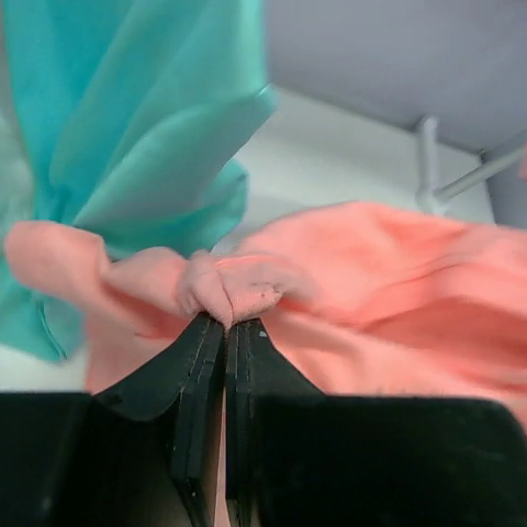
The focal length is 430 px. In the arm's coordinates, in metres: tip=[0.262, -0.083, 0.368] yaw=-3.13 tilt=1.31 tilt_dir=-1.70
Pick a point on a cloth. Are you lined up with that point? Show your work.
Cloth: at (383, 301)
Going straight down, the gripper lands at: (228, 318)
Error right in the picture ~ 0.085 m
Error up in the picture ~ 0.022 m
Picture right, in the arm's axes = (cos(yaw), sin(yaw)) = (cos(-3.13), sin(-3.13)) = (-1.000, -0.012)
Picture up, in the arm's axes = (-sin(yaw), cos(yaw)) = (0.012, -1.000)
Move = error right * picture right + error up * picture up = 0.085 * (-1.000, -0.012) + 0.022 * (0.012, -1.000) = (-0.085, -0.023) m
Target = tip + move = (0.262, -0.083) + (-0.085, -0.023) = (0.177, -0.106) m
Distance to move = sqrt((-0.085)**2 + (-0.023)**2) = 0.088 m
Lined up (within 0.02 m)? 0.088 >= 0.02, so no
